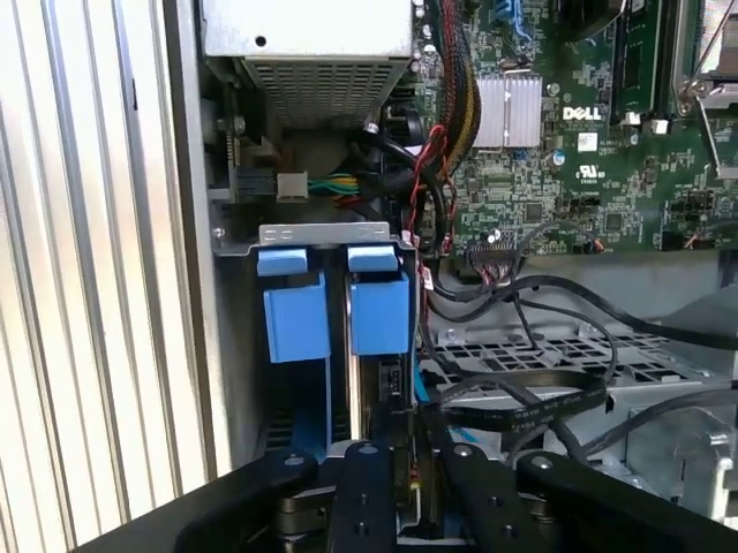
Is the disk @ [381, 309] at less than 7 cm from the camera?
nope
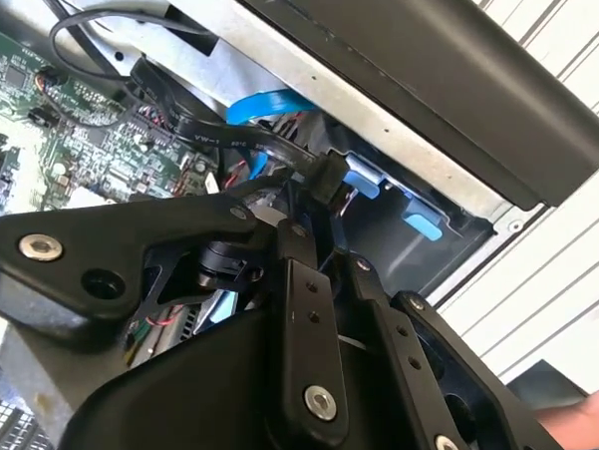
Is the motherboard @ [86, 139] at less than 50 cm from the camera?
yep
